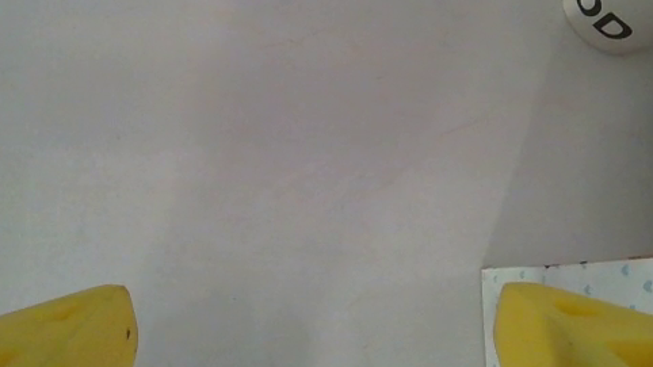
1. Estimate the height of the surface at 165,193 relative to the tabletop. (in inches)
Around 0.0 inches
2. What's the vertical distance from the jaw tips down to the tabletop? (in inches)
Around 6.1 inches
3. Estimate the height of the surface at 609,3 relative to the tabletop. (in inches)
Around 1.3 inches
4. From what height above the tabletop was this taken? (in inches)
Around 10.0 inches
